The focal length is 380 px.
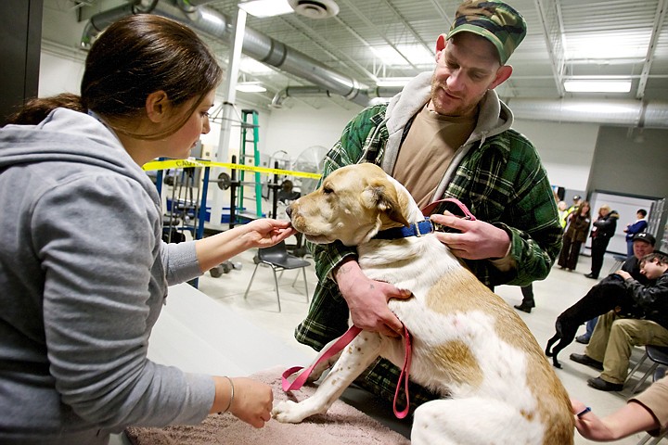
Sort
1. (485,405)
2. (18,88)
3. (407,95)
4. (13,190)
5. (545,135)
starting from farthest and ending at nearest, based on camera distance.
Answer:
1. (545,135)
2. (18,88)
3. (407,95)
4. (485,405)
5. (13,190)

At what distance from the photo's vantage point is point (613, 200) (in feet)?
43.0

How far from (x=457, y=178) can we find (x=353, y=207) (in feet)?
1.26

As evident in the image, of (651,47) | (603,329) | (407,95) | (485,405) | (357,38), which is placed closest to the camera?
(485,405)

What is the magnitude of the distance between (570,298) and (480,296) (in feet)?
23.0

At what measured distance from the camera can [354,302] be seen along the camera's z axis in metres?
1.22

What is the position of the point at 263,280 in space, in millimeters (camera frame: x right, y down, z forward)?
(-1021, 835, 5410)

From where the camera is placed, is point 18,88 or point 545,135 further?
point 545,135

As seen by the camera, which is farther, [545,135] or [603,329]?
[545,135]

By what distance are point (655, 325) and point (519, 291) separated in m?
3.30

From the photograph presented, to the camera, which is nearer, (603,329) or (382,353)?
(382,353)

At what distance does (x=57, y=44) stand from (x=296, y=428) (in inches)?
524

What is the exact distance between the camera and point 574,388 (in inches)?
144

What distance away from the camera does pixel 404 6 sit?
8109 mm

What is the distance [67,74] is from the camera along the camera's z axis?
11023 mm

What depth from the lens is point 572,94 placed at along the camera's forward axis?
11.5m

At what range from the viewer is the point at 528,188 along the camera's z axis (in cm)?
137

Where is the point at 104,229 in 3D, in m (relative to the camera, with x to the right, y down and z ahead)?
(-0.38, 0.01, 0.62)

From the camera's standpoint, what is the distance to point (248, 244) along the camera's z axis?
1348mm

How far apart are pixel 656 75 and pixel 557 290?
20.9ft

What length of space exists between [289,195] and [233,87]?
7.27 ft

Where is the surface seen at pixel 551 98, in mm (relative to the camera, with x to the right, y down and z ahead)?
(6036, -3436, 10430)

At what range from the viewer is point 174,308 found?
2002mm
